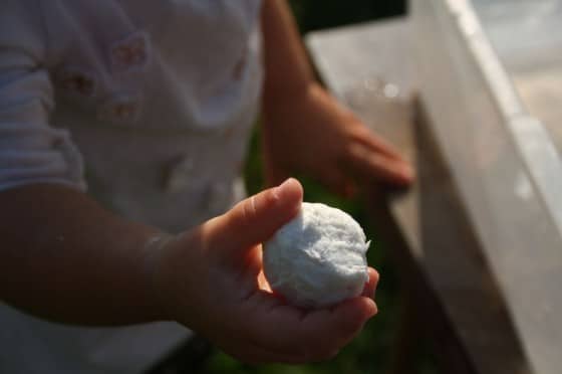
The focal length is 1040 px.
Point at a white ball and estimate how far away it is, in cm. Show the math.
Position in the image: (317, 257)
Edges: (269, 283), (363, 232)
Size in the image = √((363 - 269)² + (283 - 232)²) = 107 px
Real size ≈ 4.1 cm
Depth = focal length × real size / size in the image = 1040 × 4.1 / 107 = 39.9 cm
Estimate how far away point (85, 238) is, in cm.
43.4
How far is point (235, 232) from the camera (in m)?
0.38
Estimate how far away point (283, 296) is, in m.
0.40
